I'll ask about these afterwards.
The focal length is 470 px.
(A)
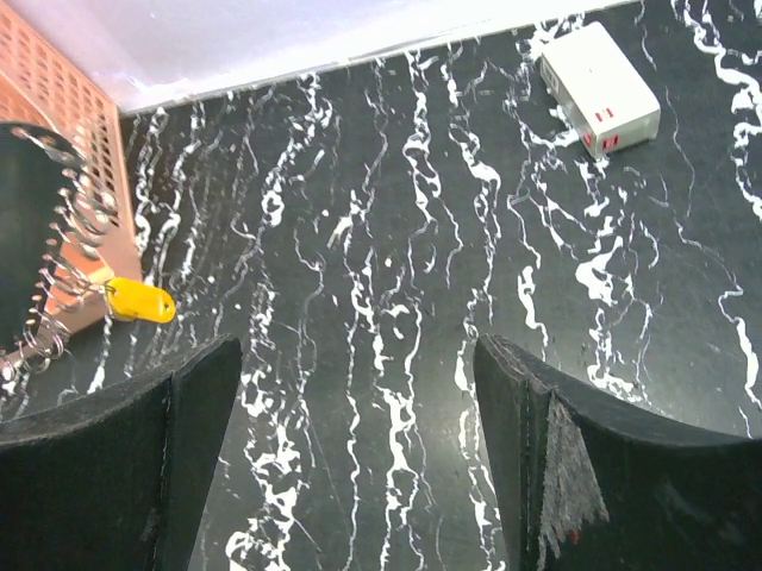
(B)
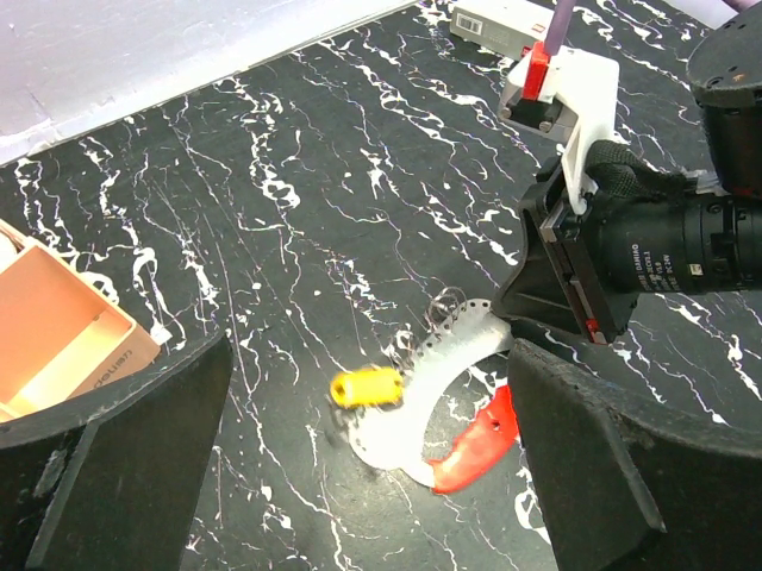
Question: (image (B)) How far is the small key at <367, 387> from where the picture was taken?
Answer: The photo places the small key at <367, 387> at a depth of 31.0 cm.

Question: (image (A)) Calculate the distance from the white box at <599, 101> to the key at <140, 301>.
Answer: A string stretched from the white box at <599, 101> to the key at <140, 301> would measure 46.5 cm.

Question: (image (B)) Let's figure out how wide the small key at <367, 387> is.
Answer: For the small key at <367, 387>, the width is 2.5 cm.

